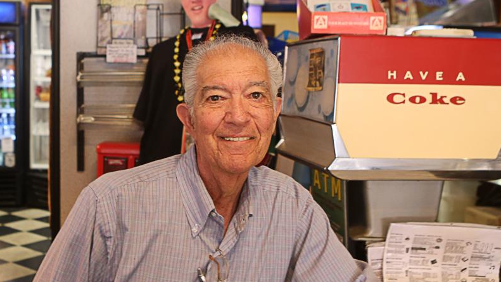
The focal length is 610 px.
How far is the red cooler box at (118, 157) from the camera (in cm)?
299.2
